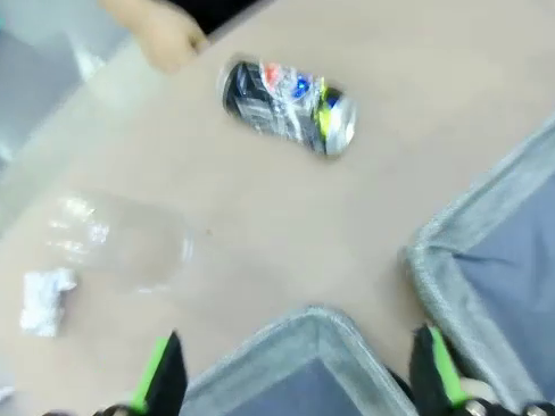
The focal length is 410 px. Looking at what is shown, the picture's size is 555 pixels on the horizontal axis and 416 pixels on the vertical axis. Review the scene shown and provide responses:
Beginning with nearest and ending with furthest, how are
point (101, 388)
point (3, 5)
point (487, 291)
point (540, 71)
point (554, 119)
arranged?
point (554, 119), point (487, 291), point (540, 71), point (101, 388), point (3, 5)

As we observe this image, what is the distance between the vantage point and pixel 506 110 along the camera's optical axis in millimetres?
333

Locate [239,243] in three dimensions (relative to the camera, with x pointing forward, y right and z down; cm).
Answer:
(36.6, -3.4, 3.2)

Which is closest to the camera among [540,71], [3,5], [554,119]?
[554,119]

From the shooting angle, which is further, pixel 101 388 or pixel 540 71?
pixel 101 388

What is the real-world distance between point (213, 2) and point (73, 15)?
1615 millimetres

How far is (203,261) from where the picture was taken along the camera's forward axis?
37.0 cm

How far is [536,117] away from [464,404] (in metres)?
0.330

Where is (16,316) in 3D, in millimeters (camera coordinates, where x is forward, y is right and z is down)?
(414, -313, 126)

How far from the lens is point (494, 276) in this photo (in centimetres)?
30.2

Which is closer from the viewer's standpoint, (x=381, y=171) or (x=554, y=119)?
(x=554, y=119)

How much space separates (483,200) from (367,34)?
0.643 ft

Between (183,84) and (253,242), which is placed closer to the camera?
(253,242)

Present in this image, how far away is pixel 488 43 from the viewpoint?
0.349 m

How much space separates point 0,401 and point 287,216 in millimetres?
1799

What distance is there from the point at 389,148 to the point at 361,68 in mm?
85

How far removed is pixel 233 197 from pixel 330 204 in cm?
8.8

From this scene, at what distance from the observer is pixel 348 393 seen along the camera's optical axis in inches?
12.22

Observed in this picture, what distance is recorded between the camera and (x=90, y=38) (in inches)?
63.77

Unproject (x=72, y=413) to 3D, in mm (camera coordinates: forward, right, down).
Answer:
(372, -224, 220)

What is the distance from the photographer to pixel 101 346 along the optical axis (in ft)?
1.242

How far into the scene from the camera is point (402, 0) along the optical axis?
0.379m

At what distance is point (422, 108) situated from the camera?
35.1 cm
